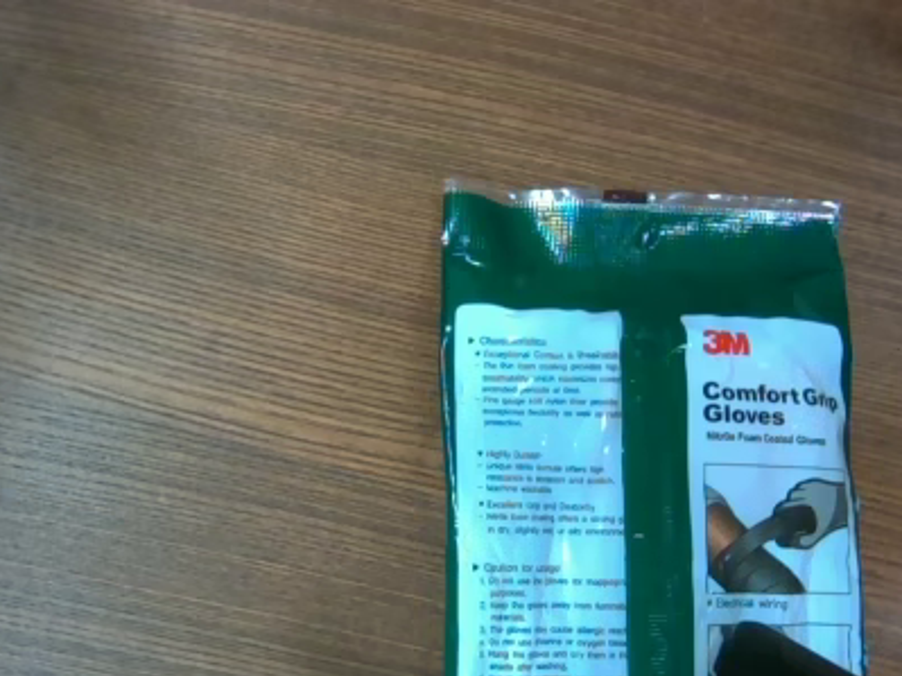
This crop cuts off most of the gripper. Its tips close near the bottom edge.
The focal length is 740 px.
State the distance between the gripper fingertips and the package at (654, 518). 0.157m.
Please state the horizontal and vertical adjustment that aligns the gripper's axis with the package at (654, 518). Right: 0.094m, down: 0.054m.
